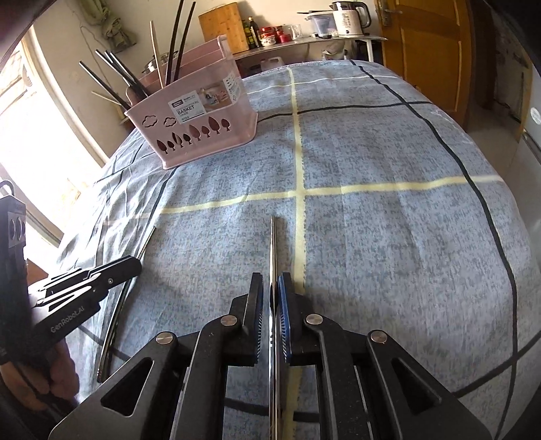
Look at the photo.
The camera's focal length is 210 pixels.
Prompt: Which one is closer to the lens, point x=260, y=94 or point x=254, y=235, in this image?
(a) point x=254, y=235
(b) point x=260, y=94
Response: (a) point x=254, y=235

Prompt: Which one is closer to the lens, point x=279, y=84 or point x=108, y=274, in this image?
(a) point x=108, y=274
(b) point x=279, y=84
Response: (a) point x=108, y=274

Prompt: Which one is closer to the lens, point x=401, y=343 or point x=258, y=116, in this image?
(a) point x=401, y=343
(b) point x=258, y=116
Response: (a) point x=401, y=343

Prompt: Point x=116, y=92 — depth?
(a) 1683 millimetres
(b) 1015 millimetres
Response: (b) 1015 millimetres

